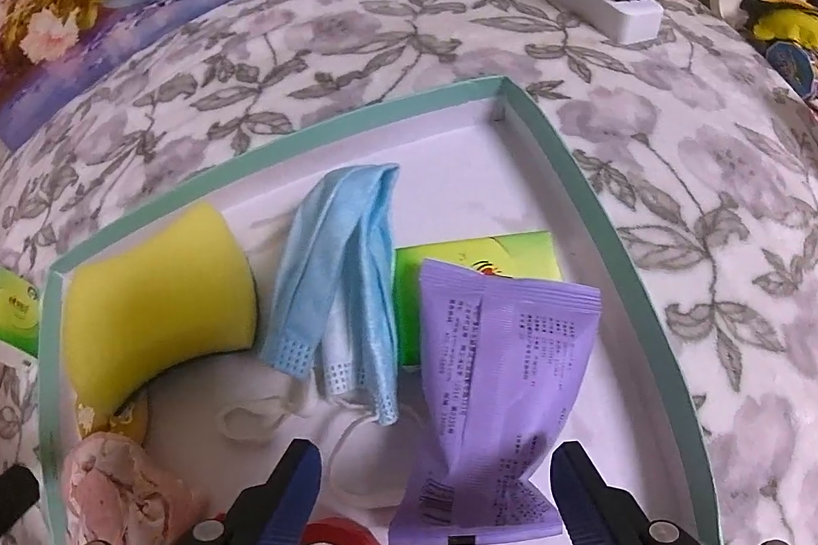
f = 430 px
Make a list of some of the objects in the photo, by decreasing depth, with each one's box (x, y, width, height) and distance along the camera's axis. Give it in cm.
green tissue pack: [393, 231, 169, 136]; 15.5 cm
yellow sponge: [62, 203, 195, 212]; 15.3 cm
blue face mask: [260, 165, 138, 260]; 13.4 cm

